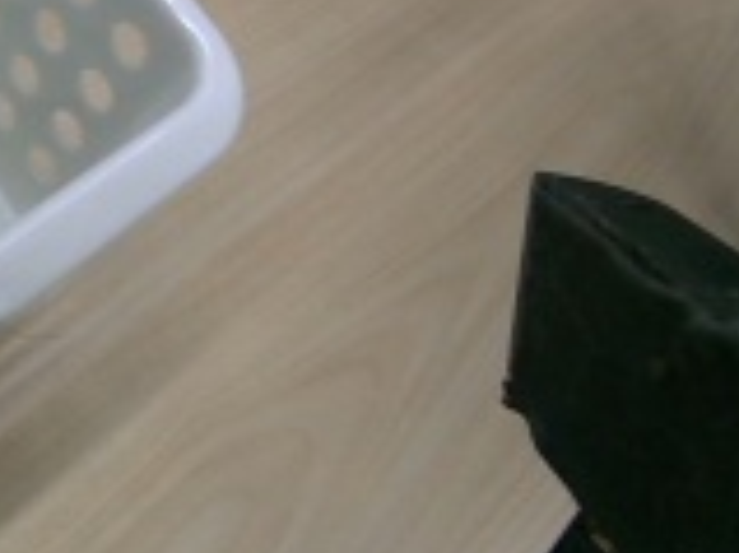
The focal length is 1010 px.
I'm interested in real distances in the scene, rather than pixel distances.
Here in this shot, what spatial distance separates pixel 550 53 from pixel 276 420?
0.180 metres

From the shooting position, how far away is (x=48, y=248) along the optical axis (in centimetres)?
13.5

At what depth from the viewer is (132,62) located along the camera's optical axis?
0.573 feet

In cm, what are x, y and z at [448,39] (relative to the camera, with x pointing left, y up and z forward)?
(-2.5, 7.7, 33.5)

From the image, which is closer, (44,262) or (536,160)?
(44,262)

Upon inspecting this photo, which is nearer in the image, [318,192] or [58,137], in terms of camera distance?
[58,137]

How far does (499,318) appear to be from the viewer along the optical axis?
0.299 metres

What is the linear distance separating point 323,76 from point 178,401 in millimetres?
114

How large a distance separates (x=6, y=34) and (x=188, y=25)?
5.1 cm

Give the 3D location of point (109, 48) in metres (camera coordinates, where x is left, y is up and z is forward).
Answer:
(0.047, 0.041, 0.177)

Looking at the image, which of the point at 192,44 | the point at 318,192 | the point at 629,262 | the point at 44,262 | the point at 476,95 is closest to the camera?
the point at 629,262

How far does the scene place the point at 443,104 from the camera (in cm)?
32.2

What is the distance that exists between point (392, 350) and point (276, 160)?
0.192 feet

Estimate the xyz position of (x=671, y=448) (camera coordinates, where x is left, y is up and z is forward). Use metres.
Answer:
(-0.018, -0.011, 0.072)

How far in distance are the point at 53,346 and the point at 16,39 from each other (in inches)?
2.71

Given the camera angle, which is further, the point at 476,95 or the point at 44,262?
the point at 476,95

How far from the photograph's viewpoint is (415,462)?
264 millimetres

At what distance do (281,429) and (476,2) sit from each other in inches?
6.97

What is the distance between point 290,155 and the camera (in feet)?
0.912

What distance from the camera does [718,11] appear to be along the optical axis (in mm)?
427

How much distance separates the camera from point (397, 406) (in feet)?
0.873

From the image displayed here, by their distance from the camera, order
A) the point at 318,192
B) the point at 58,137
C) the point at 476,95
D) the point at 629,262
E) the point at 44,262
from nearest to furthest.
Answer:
the point at 629,262 < the point at 44,262 < the point at 58,137 < the point at 318,192 < the point at 476,95

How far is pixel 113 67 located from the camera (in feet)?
0.584
